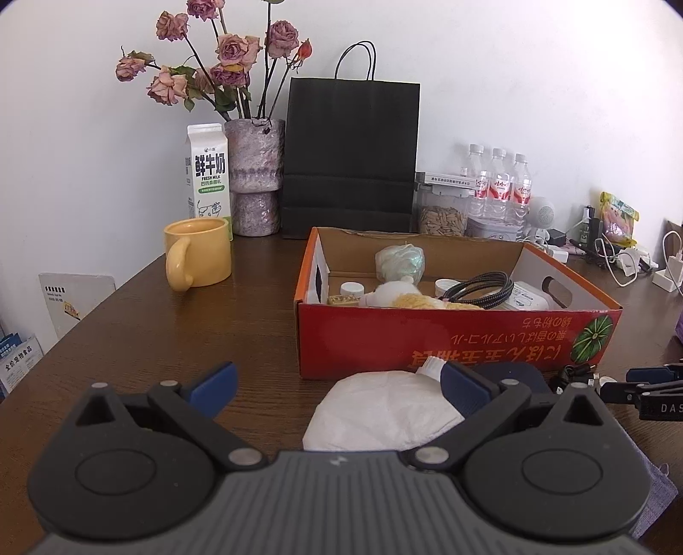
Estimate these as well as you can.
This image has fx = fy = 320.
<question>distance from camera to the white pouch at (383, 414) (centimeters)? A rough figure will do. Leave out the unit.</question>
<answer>20</answer>
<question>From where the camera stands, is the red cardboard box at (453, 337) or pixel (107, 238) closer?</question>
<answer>red cardboard box at (453, 337)</answer>
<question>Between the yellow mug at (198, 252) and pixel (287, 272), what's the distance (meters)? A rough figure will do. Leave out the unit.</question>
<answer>0.14</answer>
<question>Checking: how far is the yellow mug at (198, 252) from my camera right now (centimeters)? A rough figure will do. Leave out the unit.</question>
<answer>39</answer>
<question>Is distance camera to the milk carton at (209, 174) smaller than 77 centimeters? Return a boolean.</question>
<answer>True</answer>
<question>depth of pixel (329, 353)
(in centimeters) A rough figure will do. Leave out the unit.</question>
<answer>24</answer>
